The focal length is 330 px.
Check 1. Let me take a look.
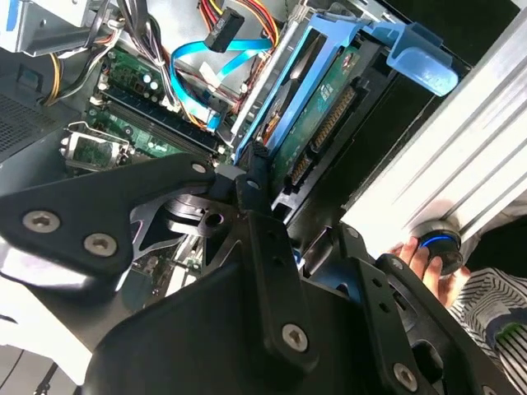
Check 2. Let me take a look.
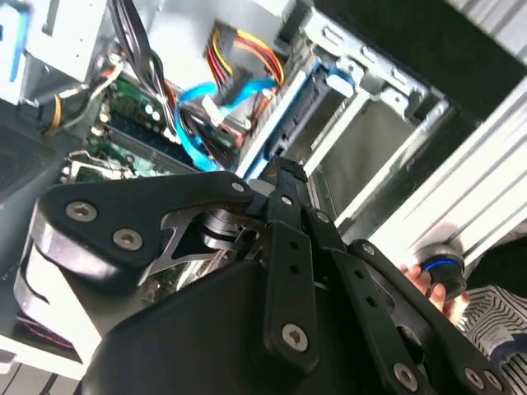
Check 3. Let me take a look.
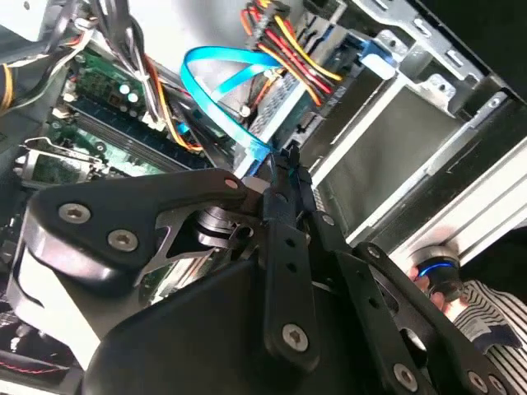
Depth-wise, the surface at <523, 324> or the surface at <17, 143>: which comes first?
surface at <17, 143>
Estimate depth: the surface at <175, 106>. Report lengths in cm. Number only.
29.9
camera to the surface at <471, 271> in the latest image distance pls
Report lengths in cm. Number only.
74.4
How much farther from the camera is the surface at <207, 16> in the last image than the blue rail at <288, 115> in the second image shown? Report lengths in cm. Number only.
6.3
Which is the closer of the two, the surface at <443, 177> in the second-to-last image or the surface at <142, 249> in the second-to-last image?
surface at <142, 249> in the second-to-last image
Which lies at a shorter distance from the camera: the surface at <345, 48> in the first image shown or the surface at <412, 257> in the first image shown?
surface at <345, 48> in the first image shown
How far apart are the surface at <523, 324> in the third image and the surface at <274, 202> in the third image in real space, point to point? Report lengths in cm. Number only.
75.0
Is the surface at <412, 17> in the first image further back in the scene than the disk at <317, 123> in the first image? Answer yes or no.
Yes
